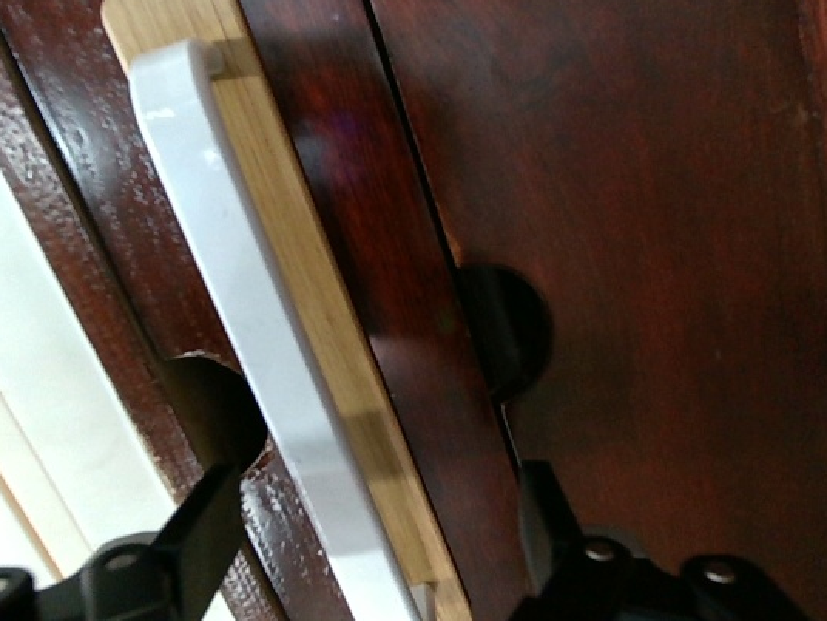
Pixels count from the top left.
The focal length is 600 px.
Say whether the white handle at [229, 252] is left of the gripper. yes
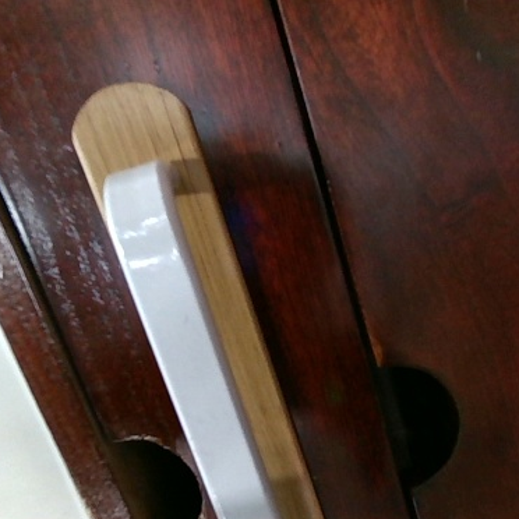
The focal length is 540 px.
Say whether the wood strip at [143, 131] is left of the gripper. yes
